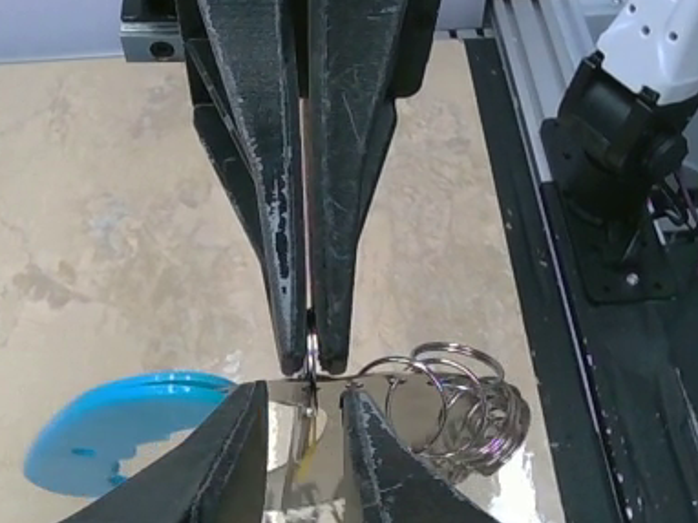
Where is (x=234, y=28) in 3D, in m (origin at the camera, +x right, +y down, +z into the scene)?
(-0.020, -0.041, 0.128)

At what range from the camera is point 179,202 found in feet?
2.079

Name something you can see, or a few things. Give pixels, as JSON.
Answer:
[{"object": "light-blue disc", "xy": [121, 428]}, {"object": "yellowish glint", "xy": [307, 463]}]

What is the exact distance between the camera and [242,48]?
0.423 feet

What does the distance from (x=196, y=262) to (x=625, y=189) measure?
0.349 metres

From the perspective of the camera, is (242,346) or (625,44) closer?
(625,44)

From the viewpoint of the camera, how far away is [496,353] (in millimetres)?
540

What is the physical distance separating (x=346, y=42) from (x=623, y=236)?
0.498 metres

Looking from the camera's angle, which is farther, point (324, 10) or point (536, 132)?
point (536, 132)

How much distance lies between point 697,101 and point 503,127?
0.694 ft

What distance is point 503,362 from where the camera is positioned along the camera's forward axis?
53.6 centimetres

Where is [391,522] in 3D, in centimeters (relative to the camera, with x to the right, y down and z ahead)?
(0.5, 3.0, 8.0)

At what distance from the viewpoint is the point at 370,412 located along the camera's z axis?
0.415 feet

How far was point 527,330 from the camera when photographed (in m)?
0.552

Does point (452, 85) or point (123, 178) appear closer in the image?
point (123, 178)

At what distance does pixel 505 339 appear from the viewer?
1.797ft

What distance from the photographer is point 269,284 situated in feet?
0.463

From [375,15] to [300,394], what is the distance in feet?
0.261
